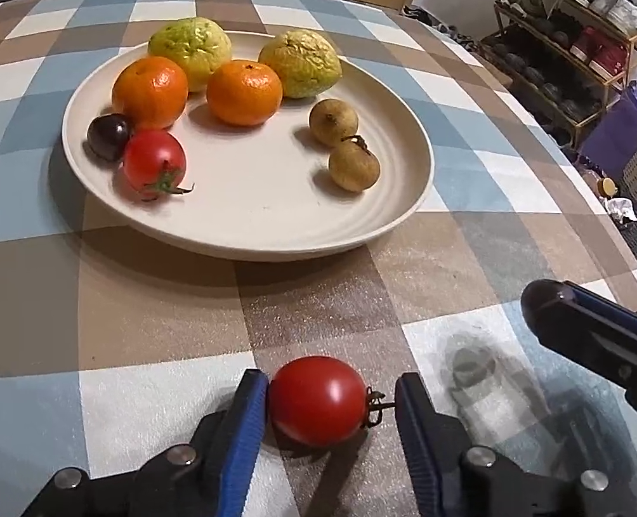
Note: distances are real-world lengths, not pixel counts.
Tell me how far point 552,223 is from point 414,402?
9.01 inches

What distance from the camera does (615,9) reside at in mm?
891

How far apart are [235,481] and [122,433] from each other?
59 mm

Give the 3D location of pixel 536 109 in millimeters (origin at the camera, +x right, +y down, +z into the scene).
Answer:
(939, -665, 1426)

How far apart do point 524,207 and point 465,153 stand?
60 millimetres

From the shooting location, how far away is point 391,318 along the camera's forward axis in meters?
0.166

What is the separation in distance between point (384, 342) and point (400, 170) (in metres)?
0.105

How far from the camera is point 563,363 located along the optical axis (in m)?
0.178

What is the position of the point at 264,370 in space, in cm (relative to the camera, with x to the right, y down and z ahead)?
(-2.0, 4.0, 13.7)

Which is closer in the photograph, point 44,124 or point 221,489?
point 221,489

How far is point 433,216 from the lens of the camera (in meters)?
0.216

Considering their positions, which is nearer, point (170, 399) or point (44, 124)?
point (170, 399)

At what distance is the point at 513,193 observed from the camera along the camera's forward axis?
0.263m

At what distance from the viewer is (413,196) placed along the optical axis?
189 millimetres

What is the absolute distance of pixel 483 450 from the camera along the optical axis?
73 mm

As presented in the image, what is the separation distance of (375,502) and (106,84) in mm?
243

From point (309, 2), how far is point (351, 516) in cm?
50.9

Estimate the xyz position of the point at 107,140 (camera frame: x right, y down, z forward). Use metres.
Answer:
(-0.096, -0.055, 0.155)

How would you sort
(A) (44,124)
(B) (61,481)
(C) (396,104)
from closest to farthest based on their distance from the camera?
(B) (61,481)
(A) (44,124)
(C) (396,104)

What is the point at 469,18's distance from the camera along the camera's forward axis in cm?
190.7

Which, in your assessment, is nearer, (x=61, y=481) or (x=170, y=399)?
(x=61, y=481)

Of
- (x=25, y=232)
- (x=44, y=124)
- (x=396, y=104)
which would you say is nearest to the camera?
(x=25, y=232)

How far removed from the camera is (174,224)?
6.22 inches
